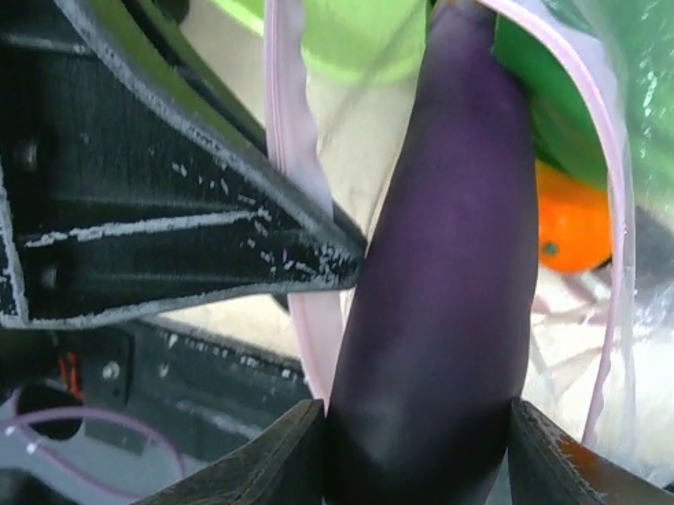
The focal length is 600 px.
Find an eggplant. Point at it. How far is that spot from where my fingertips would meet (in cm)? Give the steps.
Where the fingertips would meet: pixel (416, 412), depth ≈ 14.6 cm
Eggplant: pixel (434, 354), depth ≈ 13.2 cm
Ahead = object depth - fingertip depth = 13.2 - 14.6 = -1.4 cm
Right of the fingertips ≈ 0.4 cm
Down from the fingertips ≈ -1.6 cm
Total distance = √(ahead² + right² + down²) = √((-1.4)² + 0.4² + (-1.6)²) = 2.2 cm
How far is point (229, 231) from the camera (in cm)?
14.3
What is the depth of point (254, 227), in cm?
14.4
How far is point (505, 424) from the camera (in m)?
0.141
